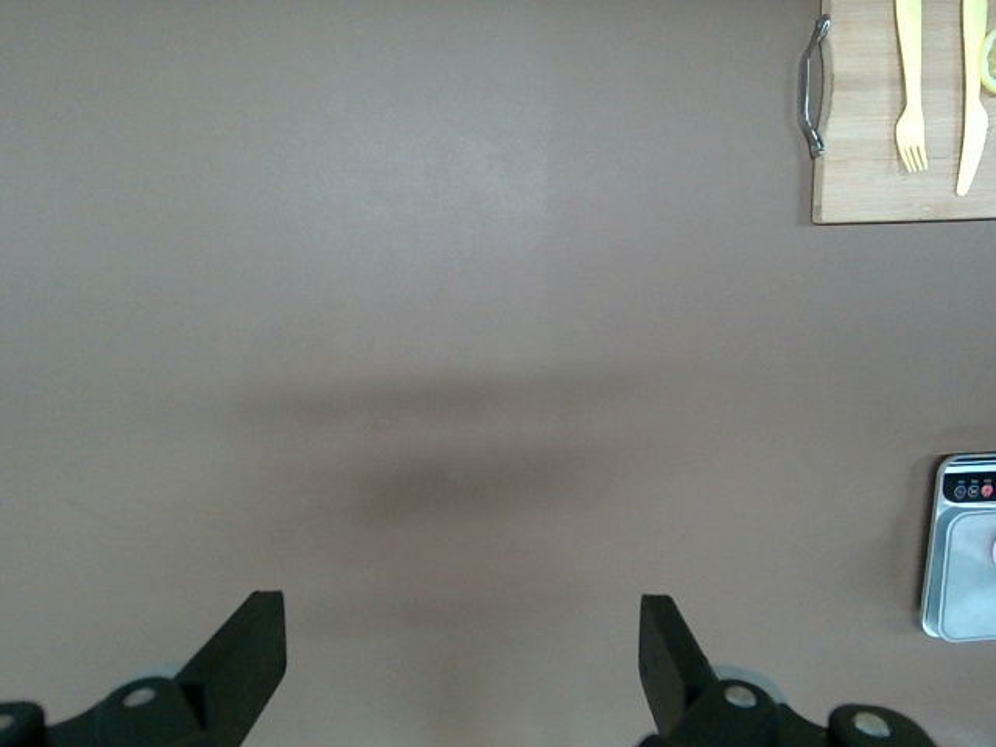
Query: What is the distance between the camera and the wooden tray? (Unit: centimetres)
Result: 55.2
